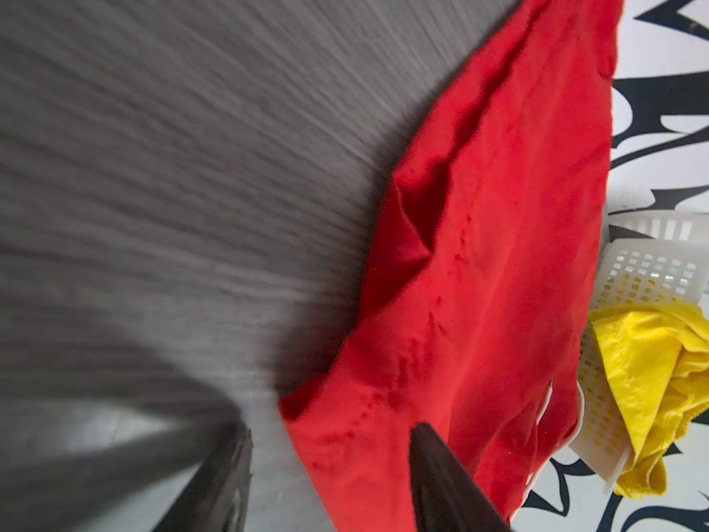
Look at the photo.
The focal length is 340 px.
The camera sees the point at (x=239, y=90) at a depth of 6.6 centimetres.
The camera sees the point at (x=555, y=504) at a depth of 70.8 centimetres.
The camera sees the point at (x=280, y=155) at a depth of 7.8 centimetres.
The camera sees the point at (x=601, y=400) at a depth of 48.7 centimetres.
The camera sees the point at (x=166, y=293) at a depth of 6.8 centimetres.
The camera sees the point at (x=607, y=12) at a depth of 17.4 centimetres.
